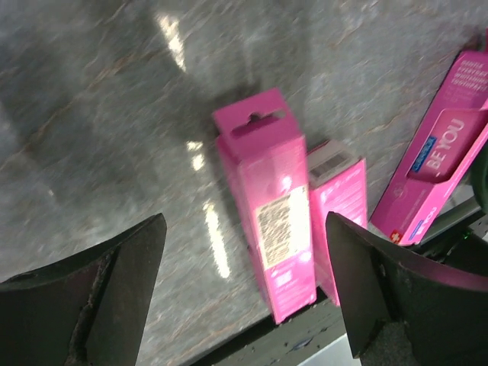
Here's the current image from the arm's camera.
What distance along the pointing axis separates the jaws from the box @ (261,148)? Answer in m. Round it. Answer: The box @ (261,148): 0.02 metres.
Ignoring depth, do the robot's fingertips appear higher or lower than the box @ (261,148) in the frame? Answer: The robot's fingertips are lower in the frame.
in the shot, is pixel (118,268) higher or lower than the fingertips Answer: In the shot, pixel (118,268) appears lower than the fingertips.
